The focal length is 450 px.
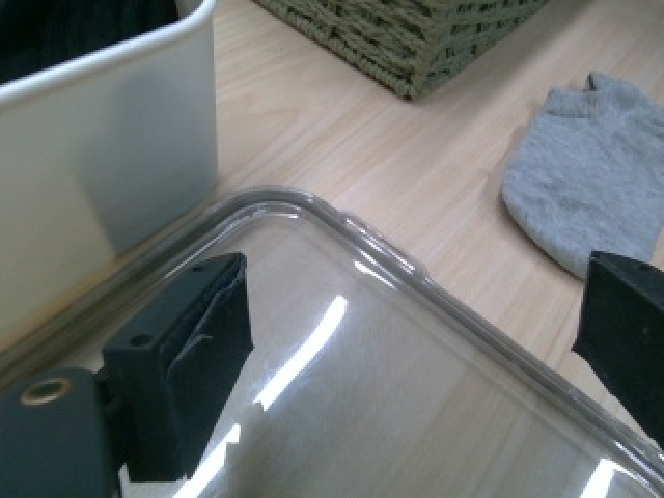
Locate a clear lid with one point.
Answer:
[389,395]

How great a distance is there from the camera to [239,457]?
131 millimetres

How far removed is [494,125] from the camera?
0.745 ft

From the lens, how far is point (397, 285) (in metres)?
0.17

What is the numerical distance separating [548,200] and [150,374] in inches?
7.20

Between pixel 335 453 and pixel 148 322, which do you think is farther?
pixel 335 453

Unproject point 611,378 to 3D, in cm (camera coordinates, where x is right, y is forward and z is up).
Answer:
(5.4, 8.2, -2.5)

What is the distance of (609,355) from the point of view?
0.08m

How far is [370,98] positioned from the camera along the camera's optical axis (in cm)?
22.6

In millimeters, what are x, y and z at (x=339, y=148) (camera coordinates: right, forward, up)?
(4, 205, 46)

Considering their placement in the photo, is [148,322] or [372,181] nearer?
[148,322]

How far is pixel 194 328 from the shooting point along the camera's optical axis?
75 millimetres

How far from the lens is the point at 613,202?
0.20 metres

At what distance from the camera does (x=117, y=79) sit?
11.0cm

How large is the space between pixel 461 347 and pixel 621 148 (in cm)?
15.3

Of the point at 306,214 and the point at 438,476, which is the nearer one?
the point at 438,476

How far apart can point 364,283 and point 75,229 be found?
92 mm

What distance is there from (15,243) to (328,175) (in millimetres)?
113
